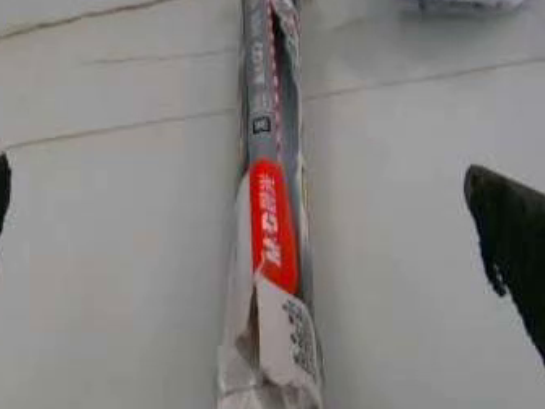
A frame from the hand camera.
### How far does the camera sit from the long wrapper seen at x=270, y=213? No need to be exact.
Close to 7 inches.

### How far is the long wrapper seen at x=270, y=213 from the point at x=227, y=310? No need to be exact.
It's about 1 inch.

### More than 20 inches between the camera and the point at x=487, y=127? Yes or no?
No

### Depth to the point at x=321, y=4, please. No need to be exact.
12 inches from the camera.

